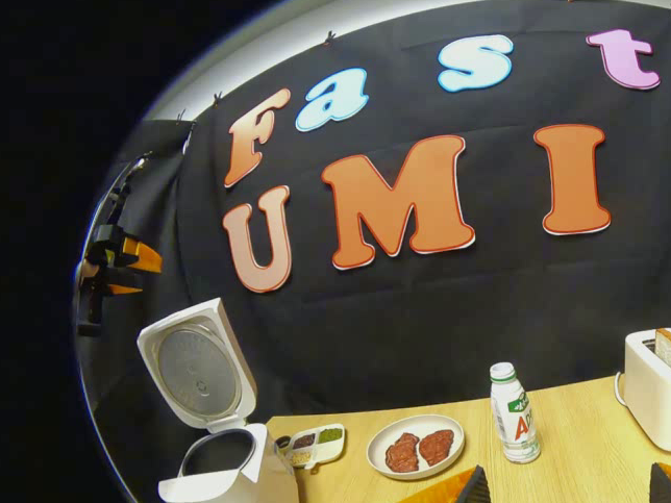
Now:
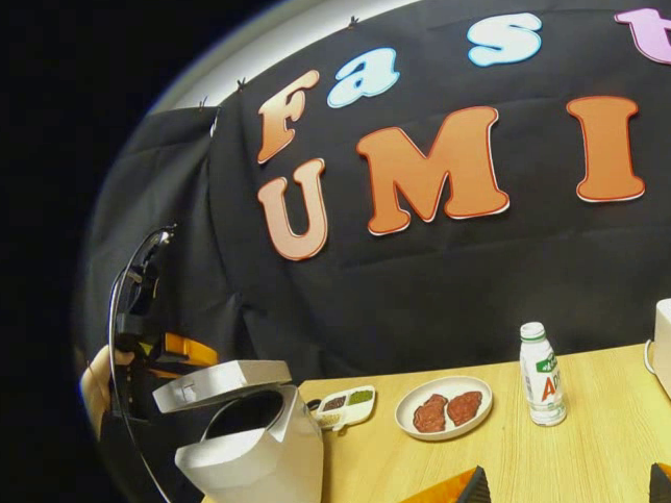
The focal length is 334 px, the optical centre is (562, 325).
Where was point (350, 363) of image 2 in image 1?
[317, 399]
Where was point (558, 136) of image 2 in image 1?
[525, 167]
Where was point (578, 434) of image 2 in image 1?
[554, 470]
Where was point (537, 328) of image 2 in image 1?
[507, 369]
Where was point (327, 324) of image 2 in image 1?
[294, 358]
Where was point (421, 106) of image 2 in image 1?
[388, 133]
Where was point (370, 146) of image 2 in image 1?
[335, 174]
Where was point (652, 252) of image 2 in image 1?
[618, 283]
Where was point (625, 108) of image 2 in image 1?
[592, 137]
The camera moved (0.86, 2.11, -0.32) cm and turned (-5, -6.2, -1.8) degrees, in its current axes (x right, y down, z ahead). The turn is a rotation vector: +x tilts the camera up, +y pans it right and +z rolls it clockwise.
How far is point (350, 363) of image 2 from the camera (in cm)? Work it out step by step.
In image 1: (317, 399)
Lens distortion: too large to triangulate
Depth: about 87.0 cm
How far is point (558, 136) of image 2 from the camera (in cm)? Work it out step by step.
In image 1: (525, 167)
Lens distortion: too large to triangulate
Depth: about 63.2 cm
